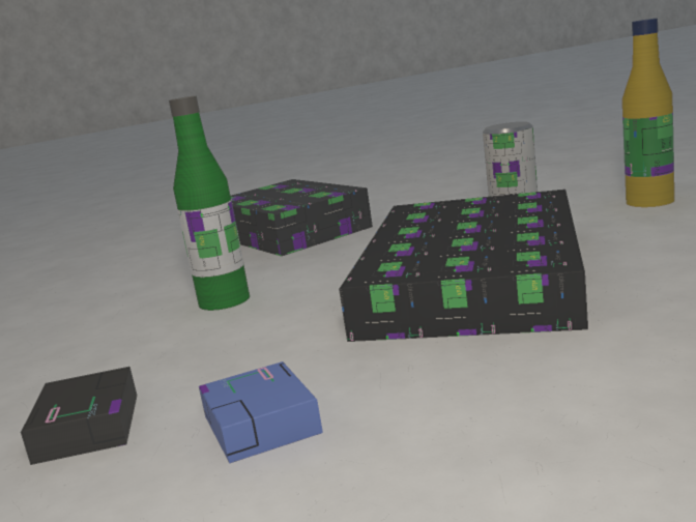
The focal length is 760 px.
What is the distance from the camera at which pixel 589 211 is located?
39.95 inches

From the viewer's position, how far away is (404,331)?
2.259 feet

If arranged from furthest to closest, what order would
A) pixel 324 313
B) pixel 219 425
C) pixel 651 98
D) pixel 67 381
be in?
pixel 651 98, pixel 324 313, pixel 67 381, pixel 219 425

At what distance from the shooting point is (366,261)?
0.757m

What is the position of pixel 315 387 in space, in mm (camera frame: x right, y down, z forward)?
(-27, 103, 620)

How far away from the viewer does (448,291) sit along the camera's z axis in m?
0.668

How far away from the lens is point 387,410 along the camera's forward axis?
565mm

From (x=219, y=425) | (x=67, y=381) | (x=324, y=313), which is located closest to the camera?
(x=219, y=425)

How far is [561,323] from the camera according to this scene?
2.149ft

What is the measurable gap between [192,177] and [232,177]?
3.120 ft

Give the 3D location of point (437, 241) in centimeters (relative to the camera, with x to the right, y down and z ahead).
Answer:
(9.2, -2.0, 78.7)

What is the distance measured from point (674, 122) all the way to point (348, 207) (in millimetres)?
858

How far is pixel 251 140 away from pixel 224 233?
5.403 ft

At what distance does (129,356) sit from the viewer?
749mm

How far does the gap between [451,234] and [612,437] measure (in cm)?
35.4

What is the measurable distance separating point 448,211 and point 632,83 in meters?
0.296

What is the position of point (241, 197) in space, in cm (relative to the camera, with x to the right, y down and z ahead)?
(-16.2, -9.7, 116.5)

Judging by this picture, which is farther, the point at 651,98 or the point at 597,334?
the point at 651,98

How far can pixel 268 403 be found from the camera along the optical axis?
54.1cm

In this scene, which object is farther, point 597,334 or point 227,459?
point 597,334

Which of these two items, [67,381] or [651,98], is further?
[651,98]

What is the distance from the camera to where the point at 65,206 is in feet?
5.602

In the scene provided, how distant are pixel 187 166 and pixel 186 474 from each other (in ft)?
1.275
